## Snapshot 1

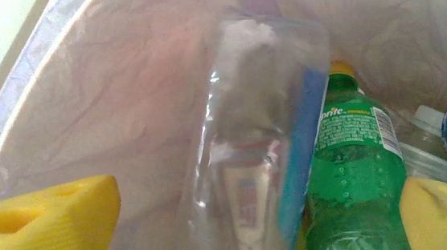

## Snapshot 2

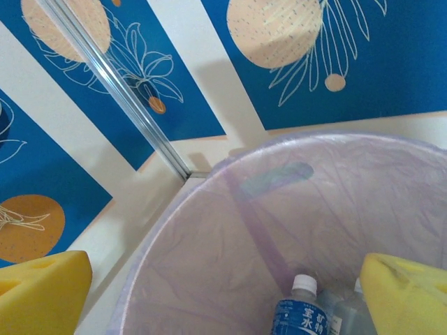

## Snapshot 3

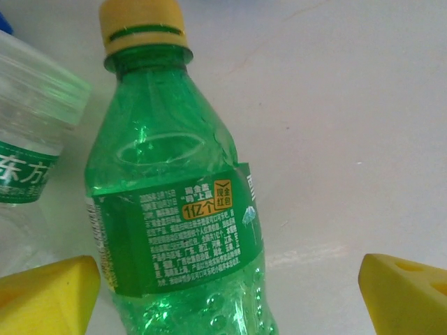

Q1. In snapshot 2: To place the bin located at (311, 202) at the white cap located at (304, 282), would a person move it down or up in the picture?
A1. down

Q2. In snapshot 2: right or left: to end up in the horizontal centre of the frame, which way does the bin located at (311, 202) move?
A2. left

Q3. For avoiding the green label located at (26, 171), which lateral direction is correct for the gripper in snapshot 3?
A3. right

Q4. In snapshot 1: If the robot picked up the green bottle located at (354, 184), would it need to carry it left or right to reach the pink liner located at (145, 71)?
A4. left

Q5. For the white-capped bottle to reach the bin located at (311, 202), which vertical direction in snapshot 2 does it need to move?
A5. up

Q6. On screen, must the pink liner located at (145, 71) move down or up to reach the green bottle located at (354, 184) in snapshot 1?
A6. down

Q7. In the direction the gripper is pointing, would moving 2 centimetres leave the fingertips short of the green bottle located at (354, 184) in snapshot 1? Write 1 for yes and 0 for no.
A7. 1

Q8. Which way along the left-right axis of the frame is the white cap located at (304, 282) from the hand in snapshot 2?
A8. right

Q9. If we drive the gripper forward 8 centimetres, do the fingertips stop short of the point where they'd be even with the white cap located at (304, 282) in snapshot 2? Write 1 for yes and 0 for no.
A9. 1

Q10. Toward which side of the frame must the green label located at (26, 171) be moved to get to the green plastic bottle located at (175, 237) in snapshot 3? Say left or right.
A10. right

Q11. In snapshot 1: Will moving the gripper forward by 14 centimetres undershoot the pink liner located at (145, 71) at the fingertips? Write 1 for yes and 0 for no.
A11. 0

